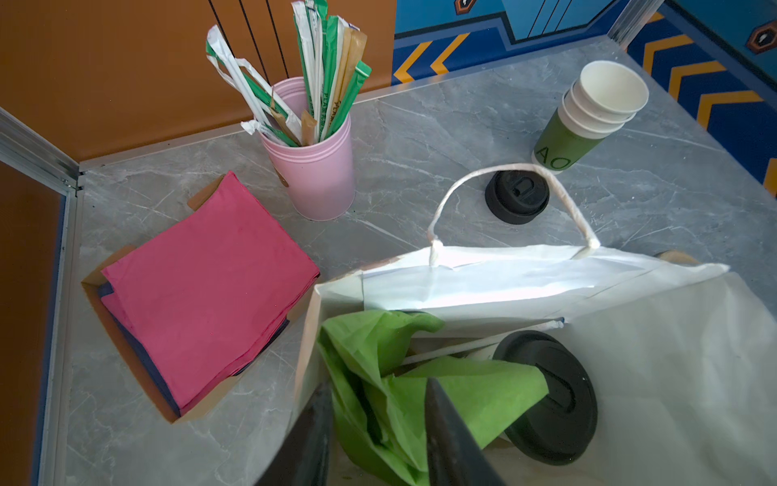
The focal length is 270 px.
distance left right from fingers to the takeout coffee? Right: 13.0 cm.
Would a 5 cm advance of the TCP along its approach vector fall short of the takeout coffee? Yep.
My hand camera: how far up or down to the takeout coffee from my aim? Down: 10.1 cm.
